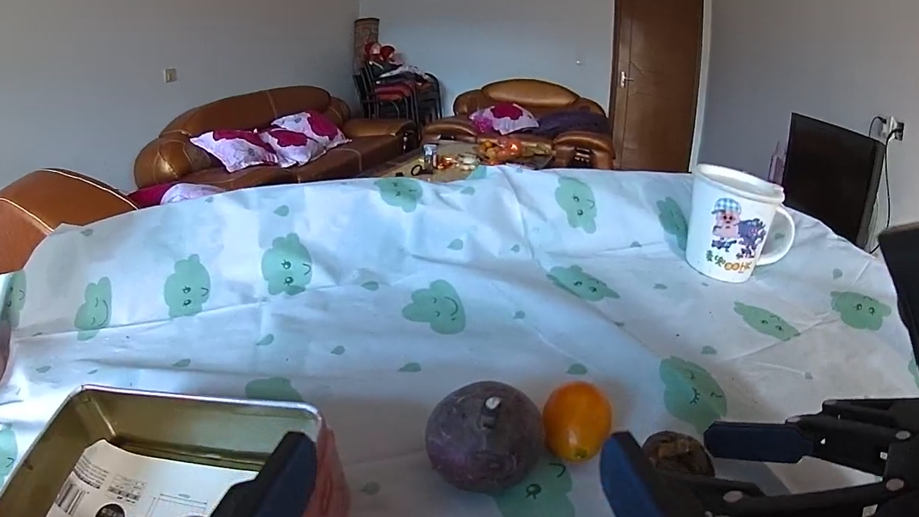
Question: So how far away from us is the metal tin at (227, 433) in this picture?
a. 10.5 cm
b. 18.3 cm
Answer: b

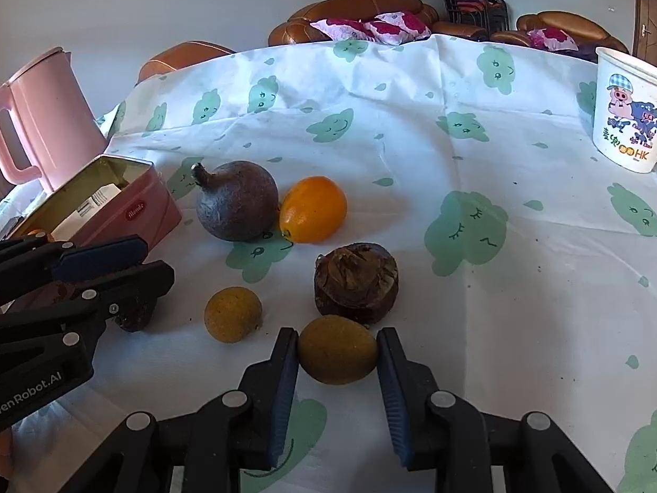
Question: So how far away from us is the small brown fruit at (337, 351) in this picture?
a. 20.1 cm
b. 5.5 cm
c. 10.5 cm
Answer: c

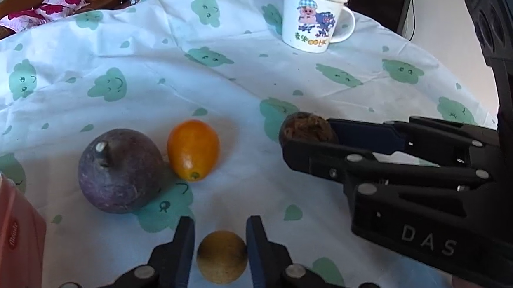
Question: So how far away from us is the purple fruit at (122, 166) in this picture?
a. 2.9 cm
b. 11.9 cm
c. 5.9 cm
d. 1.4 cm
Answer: b

